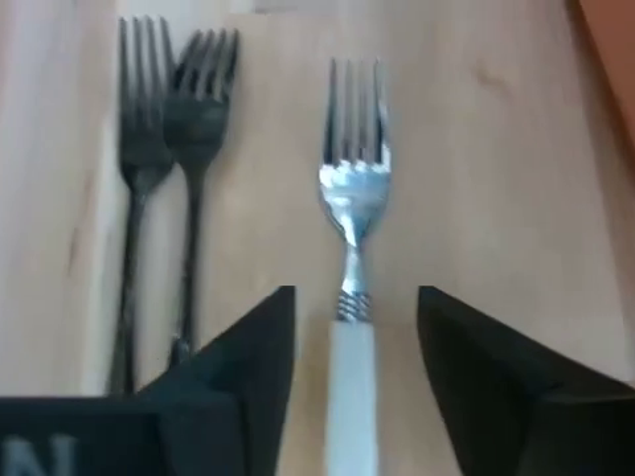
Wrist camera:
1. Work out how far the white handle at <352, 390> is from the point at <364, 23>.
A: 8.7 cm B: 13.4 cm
B: 13.4 cm
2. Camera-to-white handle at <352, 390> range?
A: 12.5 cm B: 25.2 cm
A: 12.5 cm
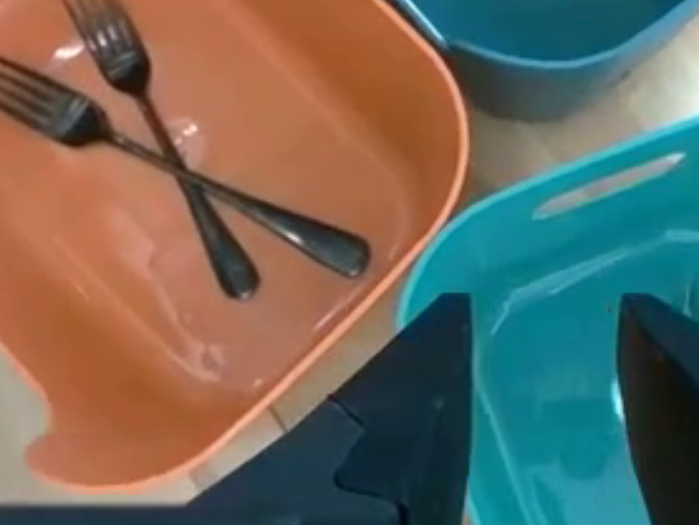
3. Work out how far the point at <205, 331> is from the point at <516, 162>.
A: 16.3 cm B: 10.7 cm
A: 16.3 cm
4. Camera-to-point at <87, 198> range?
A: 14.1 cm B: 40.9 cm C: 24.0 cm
B: 40.9 cm
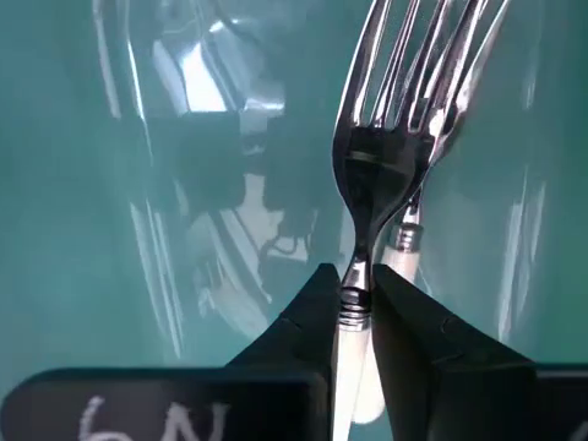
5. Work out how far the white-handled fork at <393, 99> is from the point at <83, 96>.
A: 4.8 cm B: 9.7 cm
B: 9.7 cm
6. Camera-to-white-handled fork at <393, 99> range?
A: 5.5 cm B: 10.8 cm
B: 10.8 cm
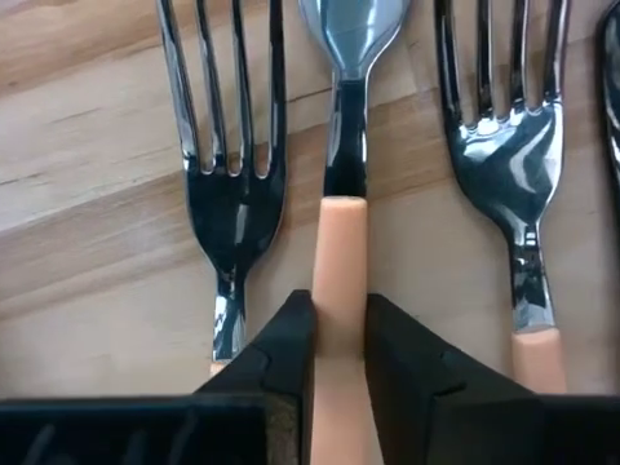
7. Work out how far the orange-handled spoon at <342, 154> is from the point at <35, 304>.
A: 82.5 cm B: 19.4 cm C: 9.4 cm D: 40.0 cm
C: 9.4 cm
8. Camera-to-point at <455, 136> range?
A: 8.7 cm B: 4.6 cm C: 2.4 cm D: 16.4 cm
A: 8.7 cm
